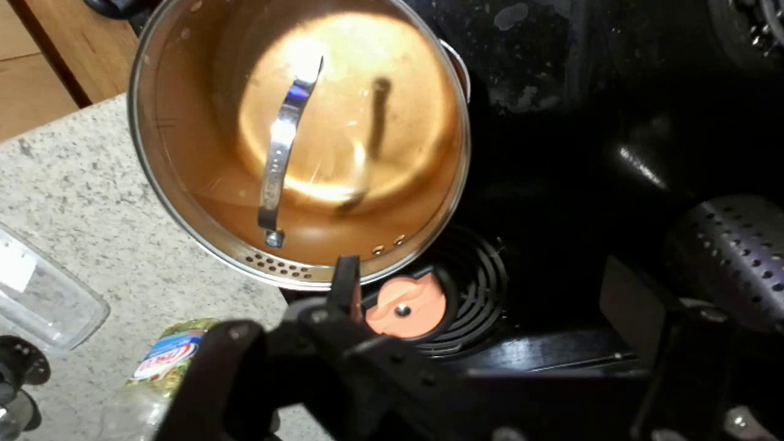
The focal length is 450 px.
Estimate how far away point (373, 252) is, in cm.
38.2
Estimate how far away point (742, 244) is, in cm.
38.5
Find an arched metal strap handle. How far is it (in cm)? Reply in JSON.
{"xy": [306, 86], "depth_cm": 25.6}
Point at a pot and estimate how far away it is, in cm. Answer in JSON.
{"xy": [360, 172], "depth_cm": 44.8}
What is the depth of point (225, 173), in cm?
41.1
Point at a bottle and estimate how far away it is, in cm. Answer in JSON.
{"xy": [135, 411], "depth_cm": 58.1}
